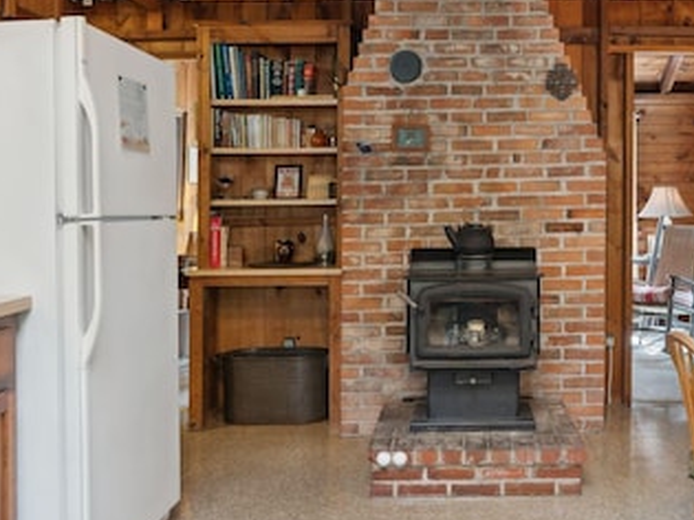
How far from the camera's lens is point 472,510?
3.12 m

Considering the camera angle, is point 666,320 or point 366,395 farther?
point 666,320

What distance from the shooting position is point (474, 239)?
3.54m

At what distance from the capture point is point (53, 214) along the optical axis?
2361 mm

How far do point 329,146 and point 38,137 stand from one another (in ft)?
8.00

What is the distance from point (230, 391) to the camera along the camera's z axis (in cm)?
455

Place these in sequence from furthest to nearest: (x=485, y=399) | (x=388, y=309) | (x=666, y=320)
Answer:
(x=666, y=320)
(x=388, y=309)
(x=485, y=399)

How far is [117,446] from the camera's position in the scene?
264 centimetres

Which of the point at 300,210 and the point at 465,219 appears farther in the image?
the point at 300,210

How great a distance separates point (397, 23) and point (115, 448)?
98.6 inches

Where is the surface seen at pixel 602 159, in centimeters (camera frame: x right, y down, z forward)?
(131, -52, 398)

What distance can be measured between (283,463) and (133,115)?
182 cm

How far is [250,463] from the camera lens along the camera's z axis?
12.6 feet

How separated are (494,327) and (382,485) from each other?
867mm

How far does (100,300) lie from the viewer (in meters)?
2.46

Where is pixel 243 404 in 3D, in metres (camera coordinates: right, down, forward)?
(-0.54, 0.78, 4.53)

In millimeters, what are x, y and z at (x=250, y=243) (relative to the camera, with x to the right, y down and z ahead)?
(-548, -100, 4885)

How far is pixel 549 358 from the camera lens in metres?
4.06

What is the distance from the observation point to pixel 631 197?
15.2ft

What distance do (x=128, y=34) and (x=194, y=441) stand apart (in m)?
2.34

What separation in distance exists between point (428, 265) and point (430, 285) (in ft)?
0.33

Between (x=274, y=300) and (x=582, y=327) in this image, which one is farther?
(x=274, y=300)

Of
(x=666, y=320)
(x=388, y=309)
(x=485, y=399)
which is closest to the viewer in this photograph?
(x=485, y=399)
